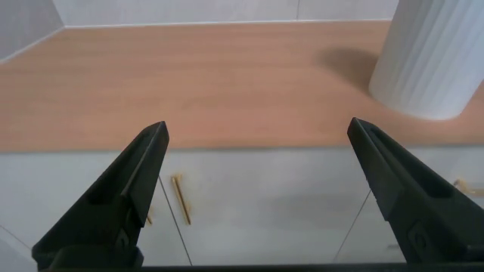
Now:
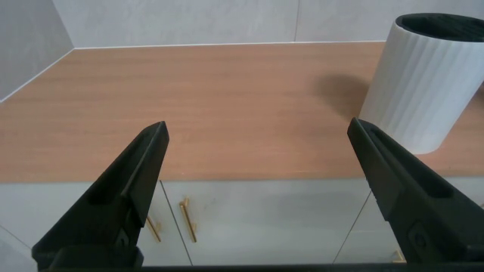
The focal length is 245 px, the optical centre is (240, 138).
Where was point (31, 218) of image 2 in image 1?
[10, 196]
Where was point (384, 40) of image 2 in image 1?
[390, 18]
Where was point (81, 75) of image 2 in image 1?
[70, 50]
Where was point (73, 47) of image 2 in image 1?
[63, 25]
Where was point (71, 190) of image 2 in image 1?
[51, 160]
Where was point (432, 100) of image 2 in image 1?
[457, 53]
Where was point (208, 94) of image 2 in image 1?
[205, 65]
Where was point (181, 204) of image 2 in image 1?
[173, 177]
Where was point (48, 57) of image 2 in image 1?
[35, 33]
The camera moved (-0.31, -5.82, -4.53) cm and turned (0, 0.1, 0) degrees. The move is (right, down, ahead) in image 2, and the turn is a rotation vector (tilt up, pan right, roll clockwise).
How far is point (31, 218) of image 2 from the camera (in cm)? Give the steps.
Same point in image 1: (10, 196)
Lens distortion: small
With the camera's turn undone = (10, 196) rotated by (0, -0.1, 0) degrees = (9, 196)
Shift in x = 9 − 31 = -22 px
Pixels from centre = 9 − 240 = -231 px
Depth = (focal length × move right − pixels from centre × move ahead) ÷ shift = (245 × (-0.31) − (-231) × (-4.53)) ÷ (-22) = (-75.95 − 1046.43) ÷ (-22) = -1122.38 ÷ (-22) = 51.0 cm
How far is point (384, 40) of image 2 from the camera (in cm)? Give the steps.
Same point in image 1: (390, 18)
Lens distortion: small
With the camera's turn undone = (390, 18) rotated by (0, -0.1, 0) degrees = (389, 18)
Shift in y = 18 − 40 = -22 px
Pixels from centre = 18 − 138 = -120 px
Depth = (focal length × move down − pixels from centre × move ahead) ÷ shift = (245 × (-5.82) − (-120) × (-4.53)) ÷ (-22) = (-1425.9 − 543.6) ÷ (-22) = -1969.5 ÷ (-22) = 89.5 cm
